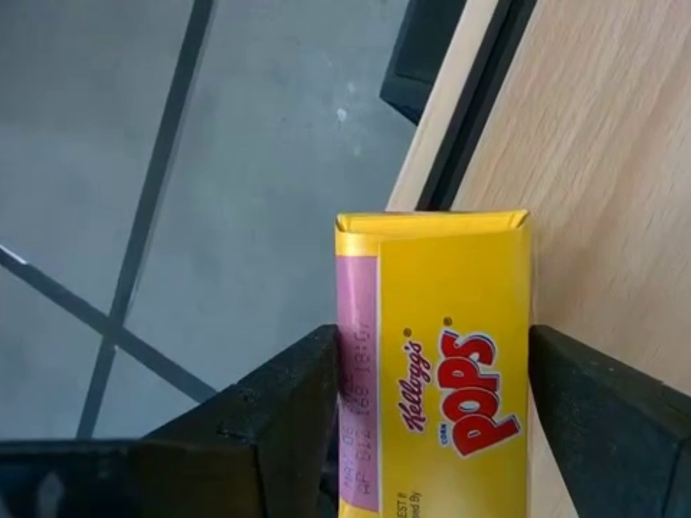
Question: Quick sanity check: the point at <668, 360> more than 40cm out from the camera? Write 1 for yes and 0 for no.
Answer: 0

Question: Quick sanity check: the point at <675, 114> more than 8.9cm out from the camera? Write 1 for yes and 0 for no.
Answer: 1

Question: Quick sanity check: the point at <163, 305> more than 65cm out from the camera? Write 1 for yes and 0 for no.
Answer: 1

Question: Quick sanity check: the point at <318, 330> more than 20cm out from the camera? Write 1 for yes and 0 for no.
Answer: 0

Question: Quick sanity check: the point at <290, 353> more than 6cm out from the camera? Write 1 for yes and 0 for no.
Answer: 1

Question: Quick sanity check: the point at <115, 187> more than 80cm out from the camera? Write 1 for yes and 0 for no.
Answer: 1

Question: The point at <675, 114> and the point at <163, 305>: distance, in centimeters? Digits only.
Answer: 159.3

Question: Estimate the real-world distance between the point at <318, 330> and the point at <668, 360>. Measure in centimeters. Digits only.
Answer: 16.1

